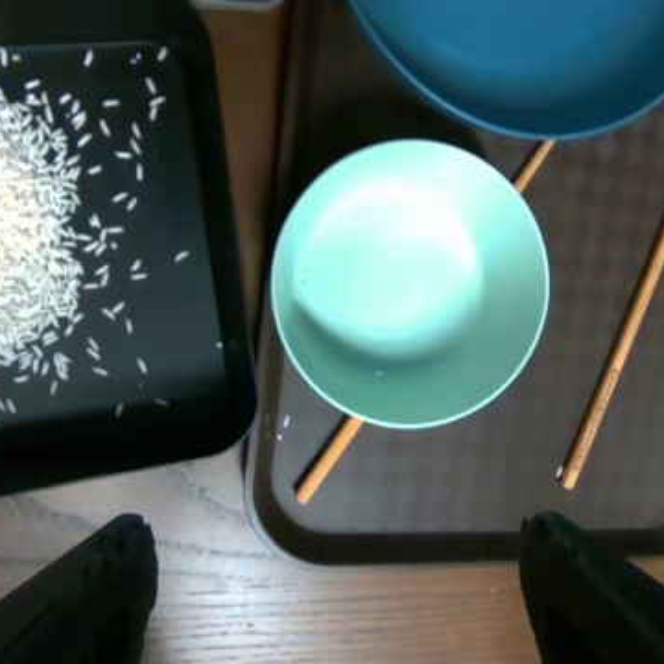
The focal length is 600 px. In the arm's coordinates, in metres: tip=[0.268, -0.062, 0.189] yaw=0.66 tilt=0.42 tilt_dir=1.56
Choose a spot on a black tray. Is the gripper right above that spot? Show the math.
Black tray: at (59, 443)
Going straight down, the gripper lands at: (219, 351)
Error right in the picture ≈ -0.071 m
Error up in the picture ≈ -0.040 m
Picture right, in the arm's axes = (cos(yaw), sin(yaw)) = (cos(0.66), sin(0.66)) = (0.790, 0.613)
Picture up, in the arm's axes = (-sin(yaw), cos(yaw)) = (-0.613, 0.790)
Move = error right × picture right + error up × picture up = -0.071 × (0.790, 0.613) + (-0.040) × (-0.613, 0.790) = (-0.032, -0.075) m
New position = tip + move = (0.268, -0.062) + (-0.032, -0.075) = (0.236, -0.137) m
Length of the move = √((-0.032)² + (-0.075)²) = 0.082 m
Lined up (within 0.02 m)? 0.082 ≥ 0.02, so no
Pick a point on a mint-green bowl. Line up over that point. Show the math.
Mint-green bowl: at (412, 266)
Going straight down, the gripper lands at: (219, 351)
Error right in the picture ≈ 0.093 m
Error up in the picture ≈ 0.040 m
Picture right, in the arm's axes = (cos(yaw), sin(yaw)) = (cos(0.66), sin(0.66)) = (0.790, 0.613)
Picture up, in the arm's axes = (-sin(yaw), cos(yaw)) = (-0.613, 0.790)
Move = error right × picture right + error up × picture up = 0.093 × (0.790, 0.613) + 0.040 × (-0.613, 0.790) = (0.049, 0.089) m
New position = tip + move = (0.268, -0.062) + (0.049, 0.089) = (0.317, 0.027) m
Length of the move = √(0.049² + 0.089²) = 0.102 m
Lined up before moving (within 0.02 m)? 0.102 ≥ 0.02, so no
